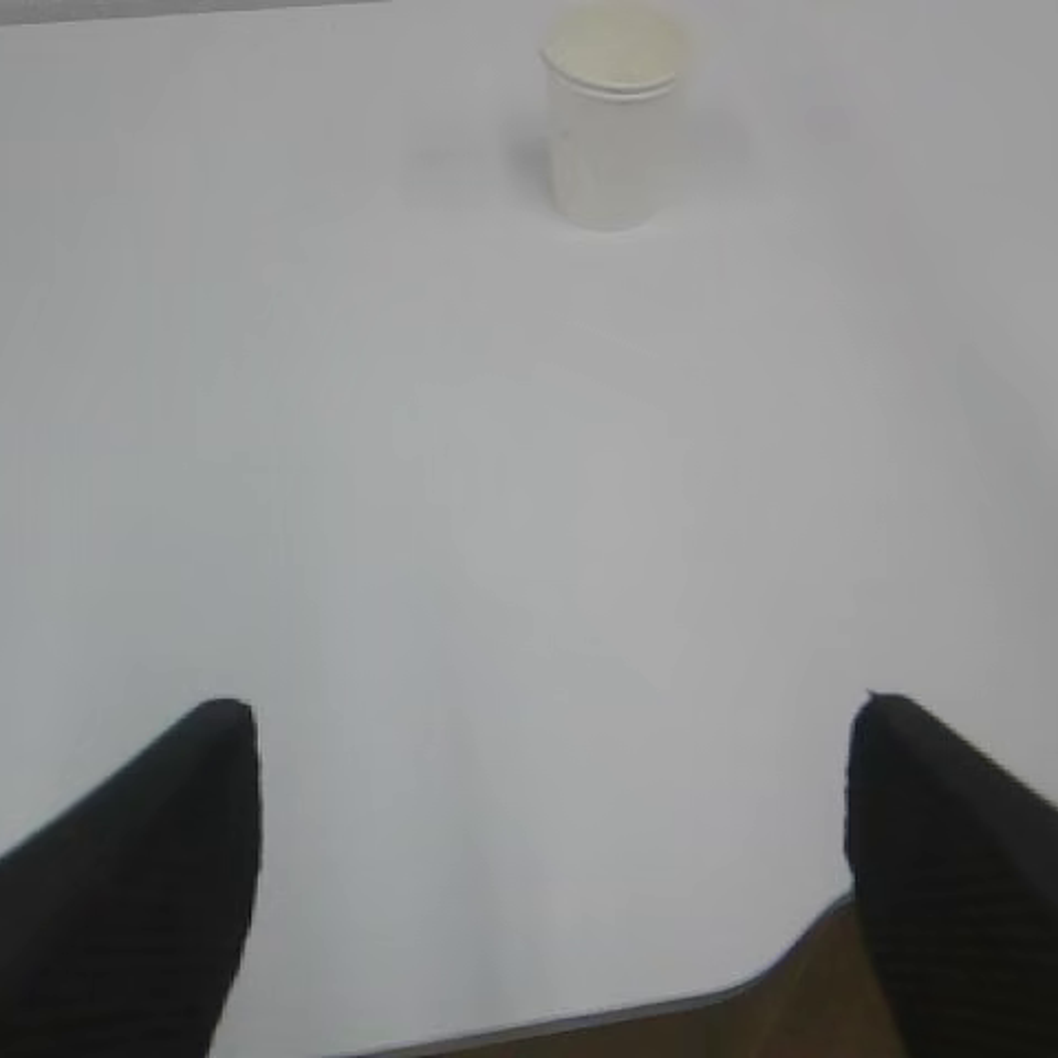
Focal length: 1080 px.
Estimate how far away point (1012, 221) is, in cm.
56.0
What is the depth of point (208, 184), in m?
0.571
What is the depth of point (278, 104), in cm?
61.3
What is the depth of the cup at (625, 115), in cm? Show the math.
True size ≈ 5.9 cm
Endpoints: (549, 115), (677, 115)
Size in pixels = 677 - 549 = 128 px
Distance = focal length × true size / size in pixels = 1080 × 5.9 / 128 = 49.8 cm
